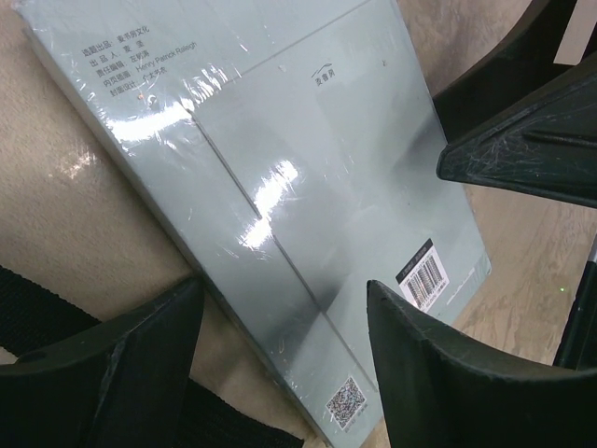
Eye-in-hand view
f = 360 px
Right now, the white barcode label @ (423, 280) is 8.7 centimetres from the gripper tips.
